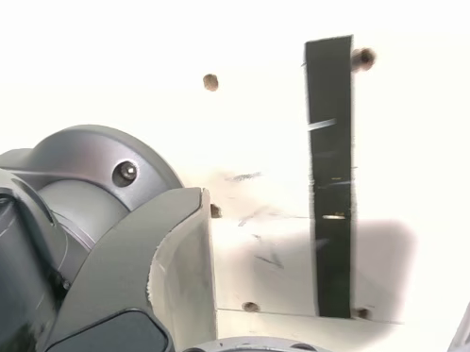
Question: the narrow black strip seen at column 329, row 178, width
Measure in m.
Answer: 0.019 m.

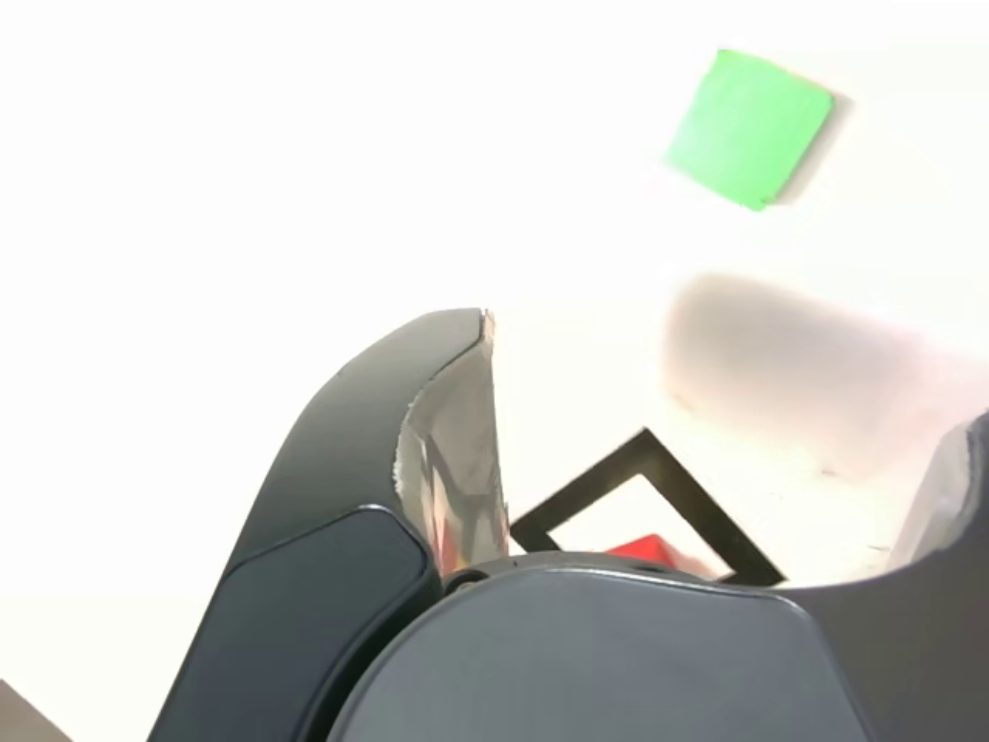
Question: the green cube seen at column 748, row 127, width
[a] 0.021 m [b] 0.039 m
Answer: b

